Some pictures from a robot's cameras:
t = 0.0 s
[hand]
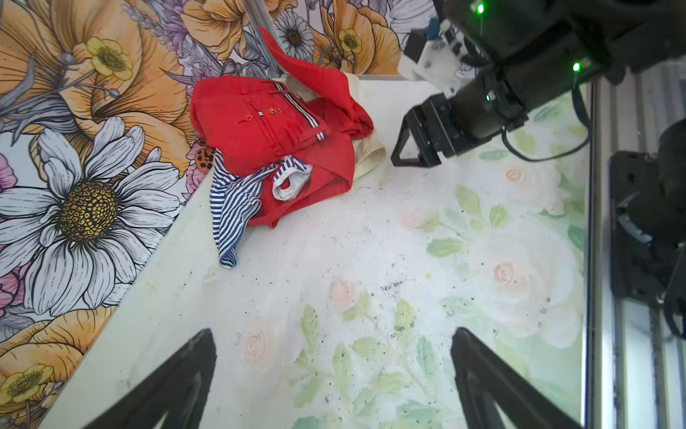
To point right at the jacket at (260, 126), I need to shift 122 millimetres left and 18 millimetres up.
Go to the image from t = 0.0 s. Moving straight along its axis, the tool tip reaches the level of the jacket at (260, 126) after 367 millimetres.
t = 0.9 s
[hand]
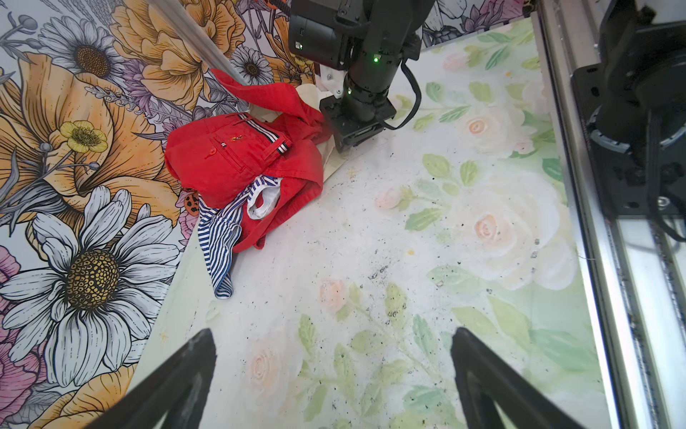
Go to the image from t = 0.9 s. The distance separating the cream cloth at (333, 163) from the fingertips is 388 millimetres.
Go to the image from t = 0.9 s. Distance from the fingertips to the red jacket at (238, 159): 398 millimetres.
